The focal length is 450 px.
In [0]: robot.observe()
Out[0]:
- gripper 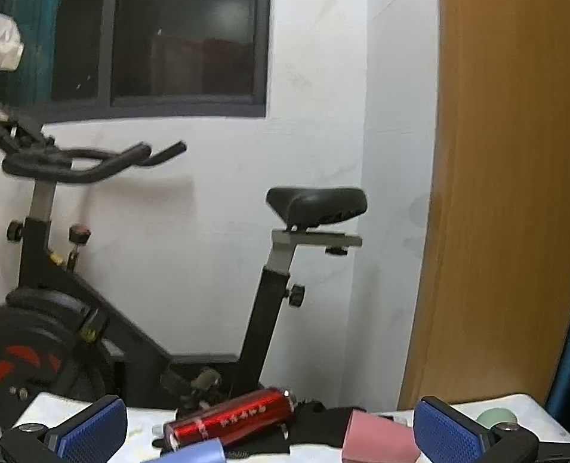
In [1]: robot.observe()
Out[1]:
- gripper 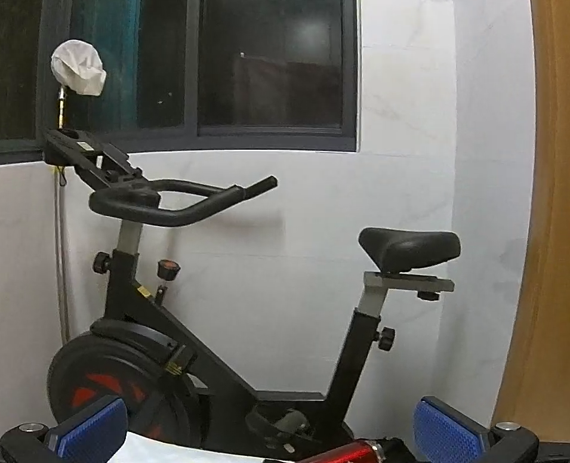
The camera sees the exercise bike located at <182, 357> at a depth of 992 mm.
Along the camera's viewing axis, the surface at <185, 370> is 1010 mm out.
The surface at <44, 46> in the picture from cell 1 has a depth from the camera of 1245 mm.
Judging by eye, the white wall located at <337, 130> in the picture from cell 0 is 1214 mm from the camera.
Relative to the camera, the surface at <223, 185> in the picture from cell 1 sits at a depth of 1226 mm.
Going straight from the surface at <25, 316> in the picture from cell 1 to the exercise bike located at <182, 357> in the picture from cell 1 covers 493 mm.
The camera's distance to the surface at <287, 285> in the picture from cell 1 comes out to 1239 mm.
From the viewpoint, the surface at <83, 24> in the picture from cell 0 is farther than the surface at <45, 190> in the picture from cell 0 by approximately 312 mm.
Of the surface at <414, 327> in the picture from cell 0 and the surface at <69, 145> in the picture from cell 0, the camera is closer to the surface at <414, 327> in the picture from cell 0.
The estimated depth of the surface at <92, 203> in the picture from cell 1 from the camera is 775 mm.
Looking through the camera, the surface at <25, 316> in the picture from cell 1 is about 1073 mm away.
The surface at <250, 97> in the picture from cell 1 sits 1287 mm from the camera.
